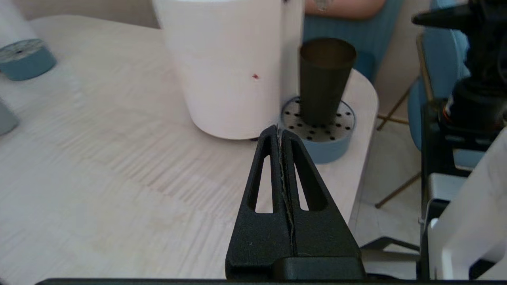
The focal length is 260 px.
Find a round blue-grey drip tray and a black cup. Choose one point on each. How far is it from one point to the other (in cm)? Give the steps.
Round blue-grey drip tray: pixel (324, 137), depth: about 39.0 cm
Black cup: pixel (328, 54), depth: about 37.2 cm
Difference in the image plane: about 12.0 cm
Depth difference = 39.0 - 37.2 = 1.8 cm
Total distance = sqrt(difference in the image plane^2 + depth difference^2) = sqrt(12.0^2 + 1.8^2) = 12.1 cm
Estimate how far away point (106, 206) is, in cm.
38.5
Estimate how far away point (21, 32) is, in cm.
69.3
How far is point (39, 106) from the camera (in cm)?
57.3
